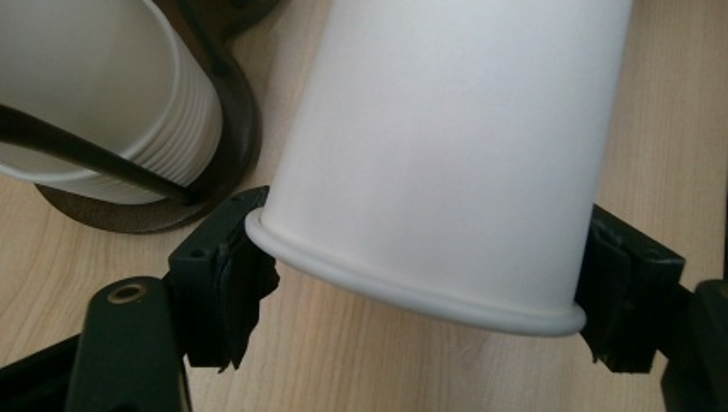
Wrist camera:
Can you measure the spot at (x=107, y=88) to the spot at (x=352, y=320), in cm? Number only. 13.2
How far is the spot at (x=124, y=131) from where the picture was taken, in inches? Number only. 4.6
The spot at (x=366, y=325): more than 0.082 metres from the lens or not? Yes
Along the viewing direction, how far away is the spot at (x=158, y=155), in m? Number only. 0.134
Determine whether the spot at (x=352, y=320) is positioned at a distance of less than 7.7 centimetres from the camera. No
